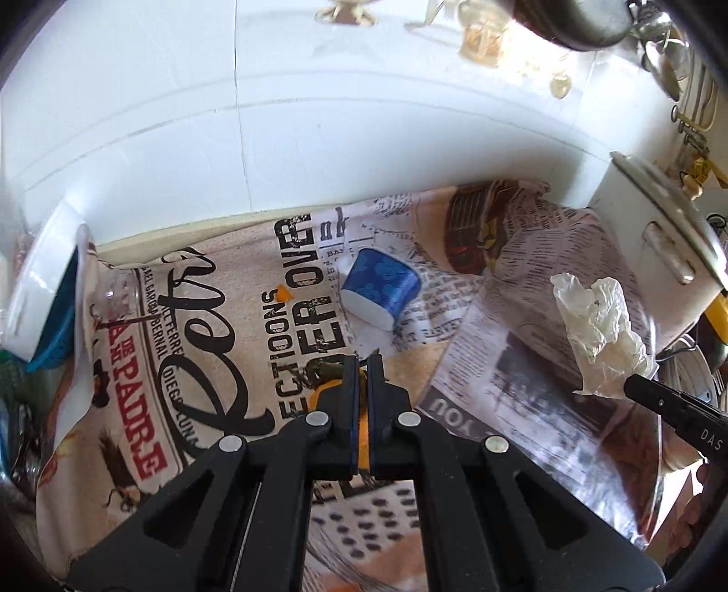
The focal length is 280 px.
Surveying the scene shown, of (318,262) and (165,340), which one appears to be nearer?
(165,340)

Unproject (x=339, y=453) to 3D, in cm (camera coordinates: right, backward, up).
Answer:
(-0.7, -6.8, -4.4)

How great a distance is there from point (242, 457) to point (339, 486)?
135 millimetres

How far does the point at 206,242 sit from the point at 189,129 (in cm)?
11.9

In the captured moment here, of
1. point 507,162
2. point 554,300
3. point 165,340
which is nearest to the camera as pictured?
point 165,340

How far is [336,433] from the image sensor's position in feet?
0.244

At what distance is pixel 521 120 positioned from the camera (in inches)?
9.29

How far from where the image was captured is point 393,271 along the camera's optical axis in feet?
0.705

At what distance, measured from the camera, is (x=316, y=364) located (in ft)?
0.714

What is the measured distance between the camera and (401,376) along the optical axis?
21.9 centimetres

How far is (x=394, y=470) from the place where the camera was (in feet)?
0.216

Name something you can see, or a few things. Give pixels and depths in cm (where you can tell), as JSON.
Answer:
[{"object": "blue wrapper", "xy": [380, 283], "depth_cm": 21.1}, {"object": "white tiled wall", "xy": [318, 114], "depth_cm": 20.0}, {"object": "desk", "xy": [237, 291], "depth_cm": 25.2}, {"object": "white lidded container", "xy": [655, 237]}]

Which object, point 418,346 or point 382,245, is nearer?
point 418,346

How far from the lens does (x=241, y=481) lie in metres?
0.056

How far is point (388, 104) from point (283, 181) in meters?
0.121

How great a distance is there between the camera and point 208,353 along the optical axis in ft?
0.687

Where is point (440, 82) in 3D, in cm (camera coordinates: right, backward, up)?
(6.9, -19.5, 19.3)

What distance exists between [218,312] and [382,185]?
8.09 inches
